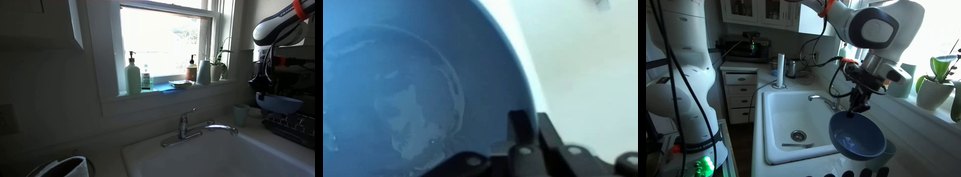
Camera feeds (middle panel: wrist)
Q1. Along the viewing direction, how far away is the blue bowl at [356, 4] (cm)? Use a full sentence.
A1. In camera coordinates, the blue bowl at [356, 4] has a depth of 18.2 cm.

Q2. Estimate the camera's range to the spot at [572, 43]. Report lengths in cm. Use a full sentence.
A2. In camera coordinates, the spot at [572, 43] has a depth of 59.3 cm.

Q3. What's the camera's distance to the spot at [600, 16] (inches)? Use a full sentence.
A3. The camera is separated from the spot at [600, 16] by 23.2 in.

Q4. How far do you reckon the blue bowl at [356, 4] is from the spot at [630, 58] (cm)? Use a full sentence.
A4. The distance from the blue bowl at [356, 4] to the spot at [630, 58] is 52.2 cm.

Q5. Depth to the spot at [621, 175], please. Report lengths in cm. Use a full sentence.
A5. The range from the camera to the spot at [621, 175] is 12.1 cm.

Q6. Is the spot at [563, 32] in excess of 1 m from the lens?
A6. no

